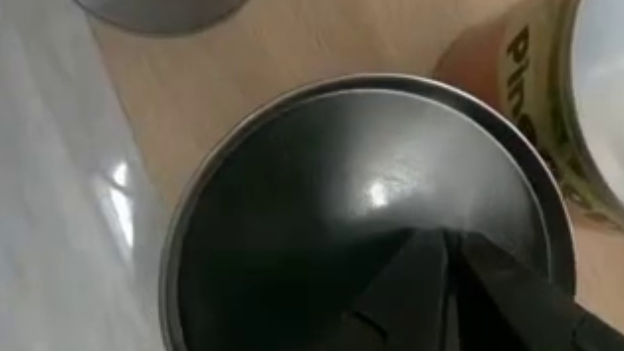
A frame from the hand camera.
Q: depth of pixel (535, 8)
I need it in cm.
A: 13.0 cm
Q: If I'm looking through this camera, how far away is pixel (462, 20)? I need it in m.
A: 0.205 m
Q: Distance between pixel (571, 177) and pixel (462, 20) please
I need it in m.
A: 0.099 m
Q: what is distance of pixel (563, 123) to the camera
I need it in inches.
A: 4.5 in
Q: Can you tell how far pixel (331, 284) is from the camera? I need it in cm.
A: 10.7 cm
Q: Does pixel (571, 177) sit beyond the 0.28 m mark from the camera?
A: No
